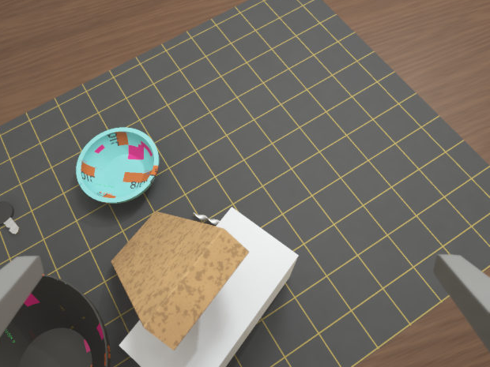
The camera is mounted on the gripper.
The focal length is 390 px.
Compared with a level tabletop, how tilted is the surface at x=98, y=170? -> 39 deg.
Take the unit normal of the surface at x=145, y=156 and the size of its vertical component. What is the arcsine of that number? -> 49 deg.
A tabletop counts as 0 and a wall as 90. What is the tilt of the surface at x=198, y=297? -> 33 deg.
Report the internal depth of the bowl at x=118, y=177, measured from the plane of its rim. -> 2 cm.
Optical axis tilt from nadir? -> 23 deg.
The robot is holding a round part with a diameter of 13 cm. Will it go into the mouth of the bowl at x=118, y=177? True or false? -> False.
